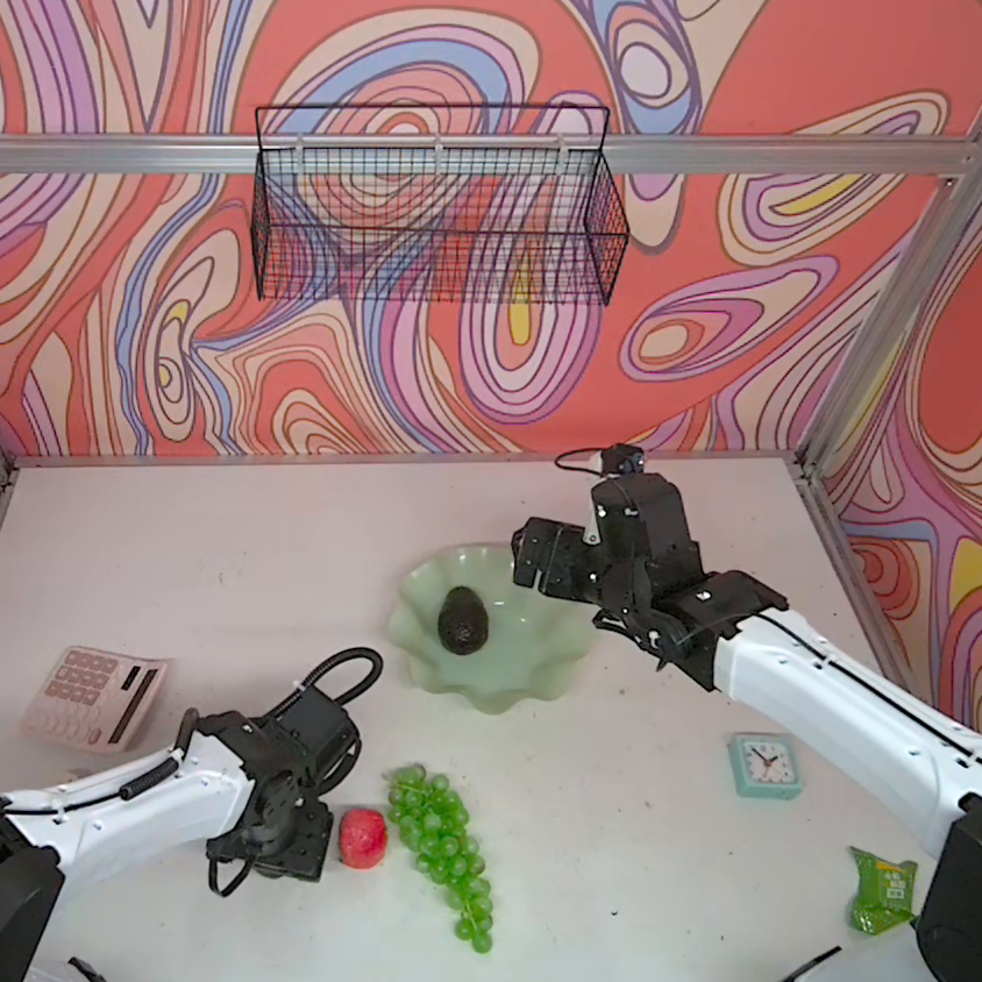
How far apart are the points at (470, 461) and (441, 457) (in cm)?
4.4
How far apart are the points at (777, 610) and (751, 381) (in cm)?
70.9
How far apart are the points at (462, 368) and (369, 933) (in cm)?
72.3
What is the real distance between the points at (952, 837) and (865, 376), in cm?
88.7
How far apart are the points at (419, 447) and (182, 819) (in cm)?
80.3
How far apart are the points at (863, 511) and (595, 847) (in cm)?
64.5
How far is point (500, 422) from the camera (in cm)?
124.1
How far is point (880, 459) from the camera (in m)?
1.142
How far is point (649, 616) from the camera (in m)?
0.637
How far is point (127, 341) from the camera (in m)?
1.126
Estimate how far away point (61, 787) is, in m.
0.512
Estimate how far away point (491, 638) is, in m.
1.027
